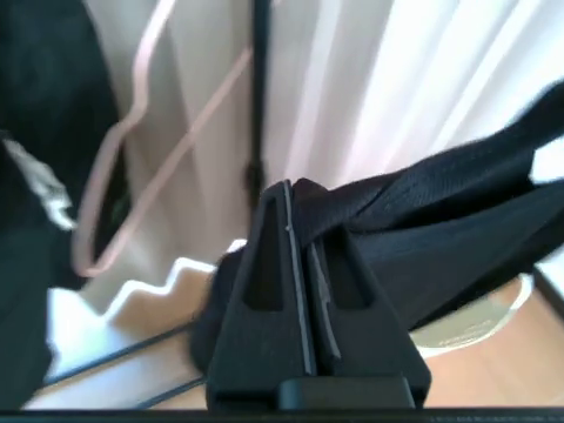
how far away is the spot at pixel (351,79) from the camera in this shot

86.2 cm

Work out how far the spot at pixel (47,158) is from the spot at pixel (425,127).

104.9 cm

Guess how far the spot at pixel (86,54) is from the lens.

41.8 cm

What's farther from the viewpoint: the spot at pixel (259,88) or the spot at pixel (181,136)?

The spot at pixel (181,136)

For my depth test, please say which of the spot at pixel (47,158) and the spot at pixel (145,240) is the farther object.

The spot at pixel (145,240)

Let me check the distance from the spot at pixel (86,54) to the spot at pixel (259,88).

19.8 cm

What's the depth of the spot at pixel (425,127) in this frame?

117.6 cm

